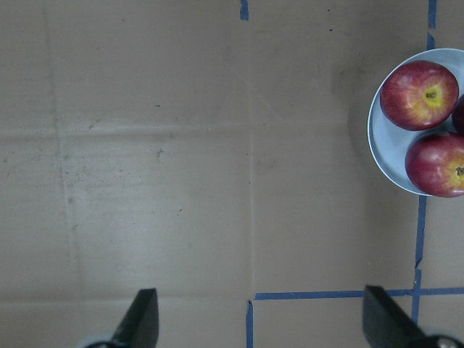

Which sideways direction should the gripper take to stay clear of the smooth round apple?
left
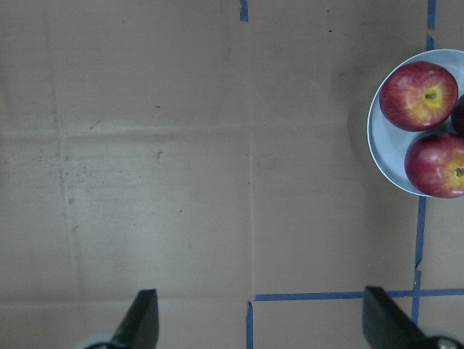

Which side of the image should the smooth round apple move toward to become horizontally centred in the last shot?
left
